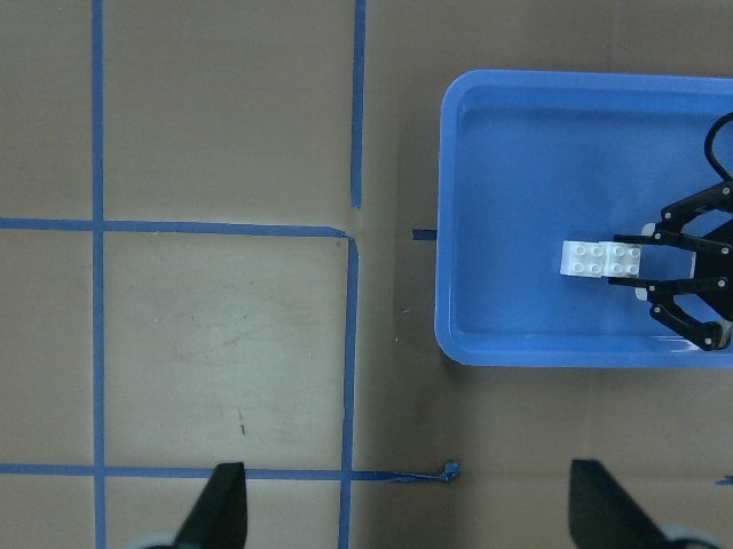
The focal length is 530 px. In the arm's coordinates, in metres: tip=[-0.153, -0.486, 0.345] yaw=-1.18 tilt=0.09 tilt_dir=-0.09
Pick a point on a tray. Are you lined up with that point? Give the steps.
Tray: pixel (556, 157)
Where the gripper would land: (371, 322)
Offset right in the picture: about 0.178 m
Offset up in the picture: about 0.155 m
Picture right, in the arm's axes = (cos(yaw), sin(yaw)) = (cos(-1.18), sin(-1.18)) = (0.381, -0.925)
Picture up, in the arm's axes = (-sin(yaw), cos(yaw)) = (0.925, 0.381)
Move = offset right * picture right + offset up * picture up = 0.178 * (0.381, -0.925) + 0.155 * (0.925, 0.381) = (0.211, -0.106) m
Goal = tip + move = (-0.153, -0.486) + (0.211, -0.106) = (0.058, -0.592) m
Distance to move = sqrt(0.211^2 + (-0.106)^2) = 0.236 m
Lined up (within 0.02 m)? 0.236 >= 0.02, so no
